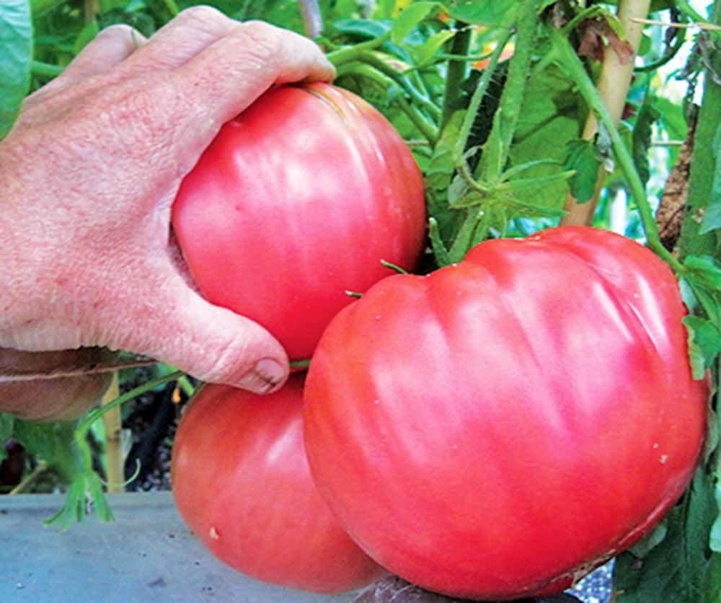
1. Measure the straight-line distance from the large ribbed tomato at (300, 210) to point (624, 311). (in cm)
About 11.8 cm
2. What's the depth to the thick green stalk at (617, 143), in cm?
About 44.9 cm
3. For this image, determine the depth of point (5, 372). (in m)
About 0.495 m
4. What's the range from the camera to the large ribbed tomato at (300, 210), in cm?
About 43.7 cm
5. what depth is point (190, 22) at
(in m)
About 0.479 m
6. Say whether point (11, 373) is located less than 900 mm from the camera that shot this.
Yes
